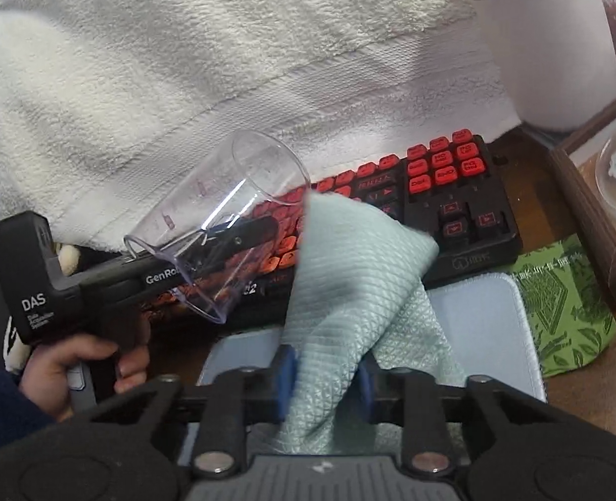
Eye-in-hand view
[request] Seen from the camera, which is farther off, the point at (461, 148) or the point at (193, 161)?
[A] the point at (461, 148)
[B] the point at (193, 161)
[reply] B
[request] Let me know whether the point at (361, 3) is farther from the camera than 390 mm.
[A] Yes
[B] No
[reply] B
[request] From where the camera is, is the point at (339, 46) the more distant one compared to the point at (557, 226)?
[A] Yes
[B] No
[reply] A
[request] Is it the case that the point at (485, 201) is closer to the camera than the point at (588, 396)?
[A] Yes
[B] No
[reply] B
